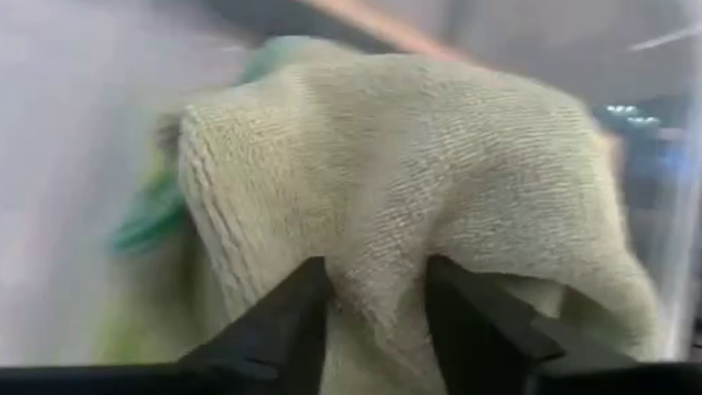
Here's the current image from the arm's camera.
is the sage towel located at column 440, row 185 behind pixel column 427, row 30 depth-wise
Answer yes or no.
no
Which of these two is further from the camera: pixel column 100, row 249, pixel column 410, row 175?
pixel column 100, row 249
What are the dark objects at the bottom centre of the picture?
Black gripper fingers
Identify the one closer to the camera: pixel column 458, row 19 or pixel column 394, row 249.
pixel column 394, row 249
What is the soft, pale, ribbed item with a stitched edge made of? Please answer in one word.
Fabric
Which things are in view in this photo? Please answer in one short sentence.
A pale, greenish-beige cloth, a black two-fingered gripper, and a blurred green item are in view.
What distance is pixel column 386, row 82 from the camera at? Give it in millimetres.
116
